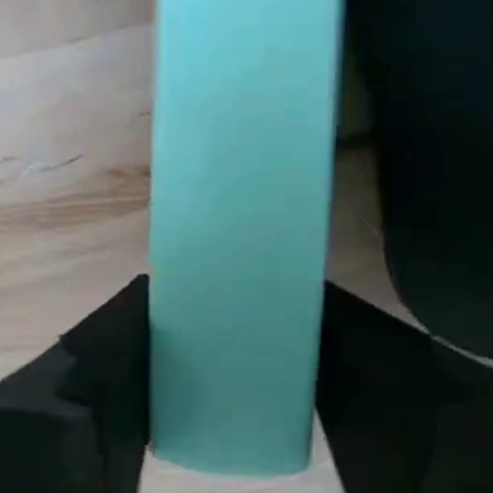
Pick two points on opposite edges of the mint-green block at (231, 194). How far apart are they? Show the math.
Real size ~ 2.9 cm
Opposite edges: (153, 192), (329, 198)
Size in the image = sqrt((329 - 153)**2 + (198 - 192)**2) = 176 px
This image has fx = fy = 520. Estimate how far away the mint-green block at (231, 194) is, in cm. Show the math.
Distance = focal length * real size / size in the image = 520 * 2.9 / 176 = 8.6 cm
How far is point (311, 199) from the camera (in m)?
0.083
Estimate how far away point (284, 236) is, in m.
0.085
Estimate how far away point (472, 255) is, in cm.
10.4
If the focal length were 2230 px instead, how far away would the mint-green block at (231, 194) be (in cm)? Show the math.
Distance = focal length * real size / size in the image = 2230 * 2.9 / 176 = 36.7 cm
